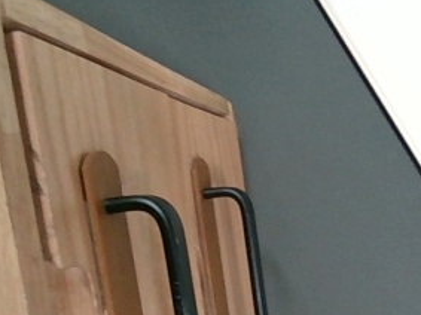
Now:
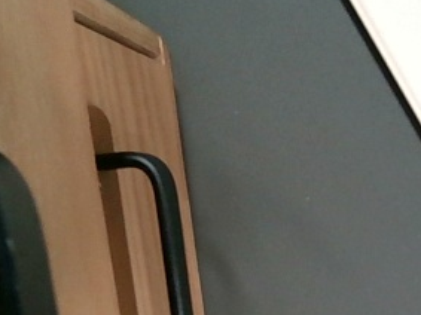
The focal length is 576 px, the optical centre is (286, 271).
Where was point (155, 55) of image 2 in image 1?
[226, 115]
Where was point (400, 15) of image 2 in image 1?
[400, 83]
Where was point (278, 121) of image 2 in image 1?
[314, 159]
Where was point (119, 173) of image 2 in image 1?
[215, 201]
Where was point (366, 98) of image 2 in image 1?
[377, 142]
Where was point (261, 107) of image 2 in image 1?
[301, 150]
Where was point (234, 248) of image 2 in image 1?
[282, 252]
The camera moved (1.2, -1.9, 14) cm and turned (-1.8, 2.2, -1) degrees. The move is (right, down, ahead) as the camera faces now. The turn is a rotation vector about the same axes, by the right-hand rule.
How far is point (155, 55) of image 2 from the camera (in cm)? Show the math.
In image 1: (226, 115)
Lens distortion: small
Corrected for the turn = (226, 115) rotated by (1.8, -2.2, 1) degrees = (206, 93)
Shift in x = 206 - 155 = 51 px
Pixels from centre = 206 - 286 = -80 px
Depth = (focal length · move right - pixels from centre · move ahead) / shift = (576 · 1.2 - (-80) · 14) / 51 = (691.2 - (-1120)) / 51 = 1811.2 / 51 = 35.5 cm
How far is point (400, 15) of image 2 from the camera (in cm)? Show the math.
In image 1: (400, 83)
Lens distortion: small
Corrected for the turn = (400, 83) rotated by (1.8, -2.2, 1) degrees = (382, 66)
Shift in y = 66 - 15 = 51 px
Pixels from centre = 66 - 271 = -205 px
Depth = (focal length · move down - pixels from centre · move ahead) / shift = (576 · (-1.9) - (-205) · 14) / 51 = (-1094.4 - (-2870)) / 51 = 1775.6 / 51 = 34.8 cm
